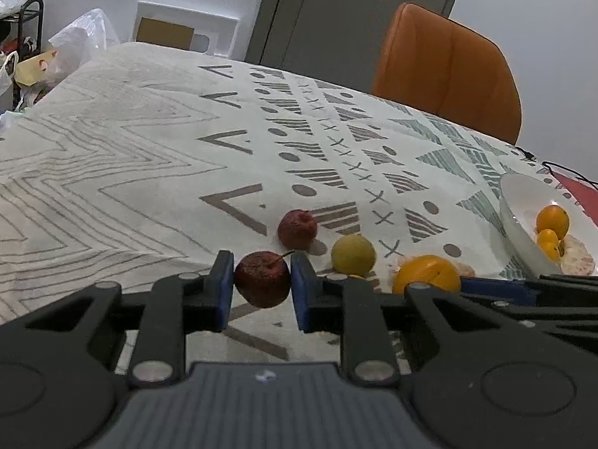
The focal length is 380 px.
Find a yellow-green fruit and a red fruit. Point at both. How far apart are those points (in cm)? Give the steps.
Yellow-green fruit: pixel (353, 254), depth: about 21.3 cm
Red fruit: pixel (260, 274), depth: about 13.0 cm
Difference across the image: about 5.5 cm
Depth difference = 21.3 - 13.0 = 8.3 cm
Total distance = sqrt(difference across the image^2 + depth difference^2) = sqrt(5.5^2 + 8.3^2) = 10.0 cm
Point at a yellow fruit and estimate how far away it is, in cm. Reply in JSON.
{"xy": [433, 270], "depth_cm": 18.4}
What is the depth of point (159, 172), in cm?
24.7
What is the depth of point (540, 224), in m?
0.32
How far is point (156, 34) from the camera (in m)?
1.53
